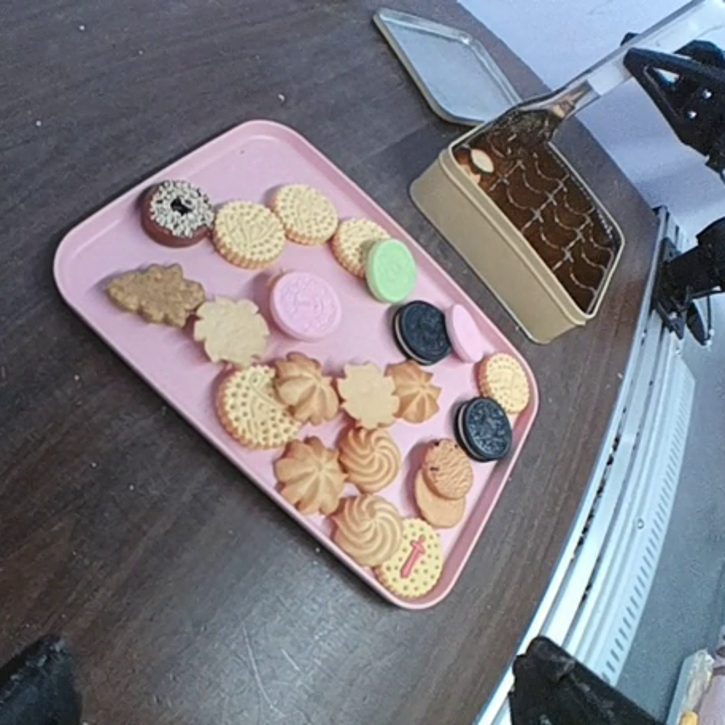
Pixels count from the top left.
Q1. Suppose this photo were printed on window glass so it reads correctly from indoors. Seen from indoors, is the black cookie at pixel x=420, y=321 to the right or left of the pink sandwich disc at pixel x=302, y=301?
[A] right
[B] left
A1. A

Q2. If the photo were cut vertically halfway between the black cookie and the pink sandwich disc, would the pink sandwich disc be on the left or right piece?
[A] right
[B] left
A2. B

